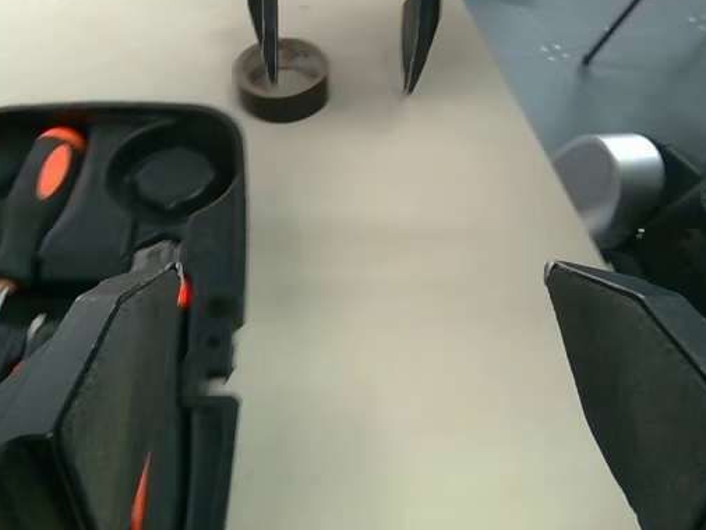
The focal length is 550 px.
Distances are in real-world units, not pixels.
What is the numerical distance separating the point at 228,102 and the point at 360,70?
7.6 centimetres

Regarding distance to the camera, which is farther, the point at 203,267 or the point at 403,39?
the point at 403,39

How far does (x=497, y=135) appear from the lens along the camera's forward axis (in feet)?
0.910

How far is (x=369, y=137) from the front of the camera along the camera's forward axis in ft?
0.898

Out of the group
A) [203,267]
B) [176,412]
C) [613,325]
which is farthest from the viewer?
[203,267]

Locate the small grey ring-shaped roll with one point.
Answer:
(281, 80)

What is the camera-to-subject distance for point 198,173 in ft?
0.772

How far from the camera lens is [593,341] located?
90 mm

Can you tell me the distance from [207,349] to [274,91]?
15.4cm

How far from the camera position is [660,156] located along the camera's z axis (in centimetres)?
38.8

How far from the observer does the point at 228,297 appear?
0.646ft

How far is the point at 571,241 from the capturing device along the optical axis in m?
0.244

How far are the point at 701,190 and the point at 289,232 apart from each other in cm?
25.5

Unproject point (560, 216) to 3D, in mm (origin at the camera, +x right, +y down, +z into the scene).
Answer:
(93, -22, 252)

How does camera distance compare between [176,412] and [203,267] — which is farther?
[203,267]

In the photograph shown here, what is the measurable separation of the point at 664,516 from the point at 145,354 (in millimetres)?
75

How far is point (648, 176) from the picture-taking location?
38.1 centimetres

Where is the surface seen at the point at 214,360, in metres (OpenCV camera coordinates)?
(-0.047, 0.033, 0.184)
